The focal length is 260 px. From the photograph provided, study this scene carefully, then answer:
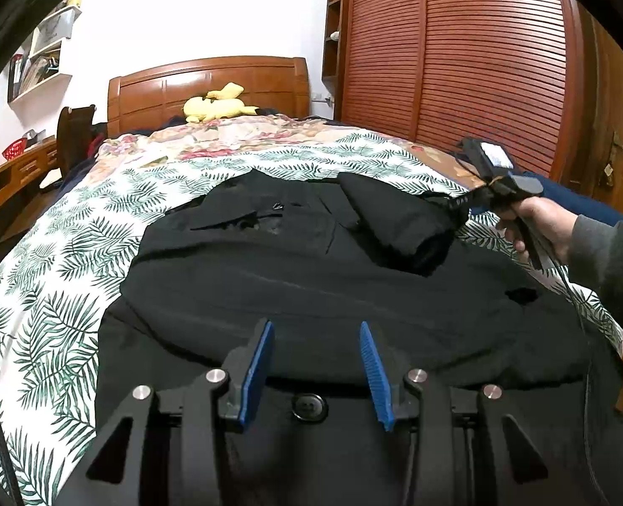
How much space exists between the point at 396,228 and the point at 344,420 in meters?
0.204

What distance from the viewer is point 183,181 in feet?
1.822

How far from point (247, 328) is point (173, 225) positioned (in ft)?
0.750

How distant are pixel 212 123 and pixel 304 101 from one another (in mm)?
776

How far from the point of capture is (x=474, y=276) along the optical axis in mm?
254

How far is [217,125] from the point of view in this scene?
125.6 centimetres

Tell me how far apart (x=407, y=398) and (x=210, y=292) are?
202 millimetres

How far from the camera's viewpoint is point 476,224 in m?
0.412

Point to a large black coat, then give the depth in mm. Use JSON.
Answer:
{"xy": [303, 282], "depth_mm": 252}

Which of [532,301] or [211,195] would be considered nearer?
[532,301]

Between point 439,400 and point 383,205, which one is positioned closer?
point 439,400

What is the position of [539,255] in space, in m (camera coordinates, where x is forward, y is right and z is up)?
(0.234, 0.292, -0.001)

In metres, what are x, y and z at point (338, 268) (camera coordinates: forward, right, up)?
(0.274, 0.029, -0.016)

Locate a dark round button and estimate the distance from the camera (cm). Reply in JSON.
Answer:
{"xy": [309, 407], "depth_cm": 14.6}

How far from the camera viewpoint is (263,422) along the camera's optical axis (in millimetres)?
136

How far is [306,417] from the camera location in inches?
5.48

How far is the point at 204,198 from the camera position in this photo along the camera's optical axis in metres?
0.409

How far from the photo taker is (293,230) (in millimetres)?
353

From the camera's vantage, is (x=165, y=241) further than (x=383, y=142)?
No

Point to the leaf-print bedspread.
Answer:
(47, 316)
